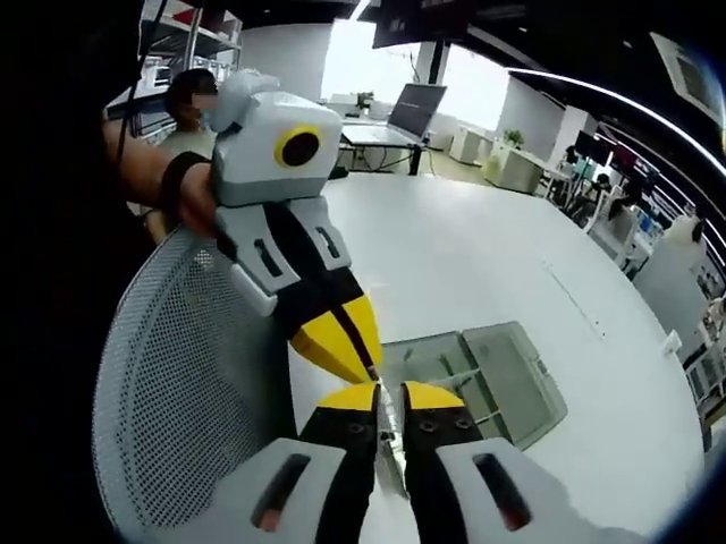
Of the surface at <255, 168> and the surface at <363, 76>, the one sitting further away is the surface at <363, 76>.
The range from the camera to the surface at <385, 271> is 39.5 cm.
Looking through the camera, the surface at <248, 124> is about 8.4 cm away.
